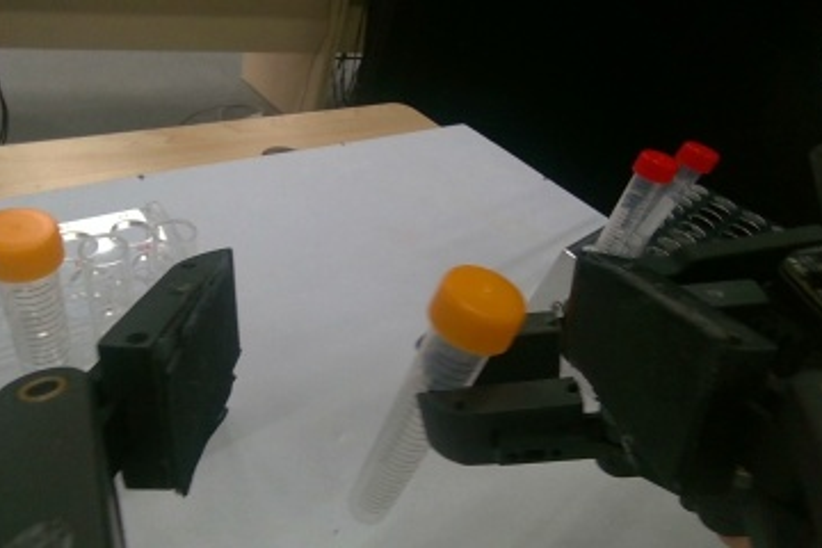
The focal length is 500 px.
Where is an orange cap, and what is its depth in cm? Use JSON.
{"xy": [17, 240], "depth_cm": 13.2}
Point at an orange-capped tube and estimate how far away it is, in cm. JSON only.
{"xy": [478, 307], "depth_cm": 11.0}
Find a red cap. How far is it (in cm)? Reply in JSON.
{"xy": [695, 154], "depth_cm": 29.8}
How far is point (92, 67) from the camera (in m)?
2.012
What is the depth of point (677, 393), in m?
0.071
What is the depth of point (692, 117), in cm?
85.8
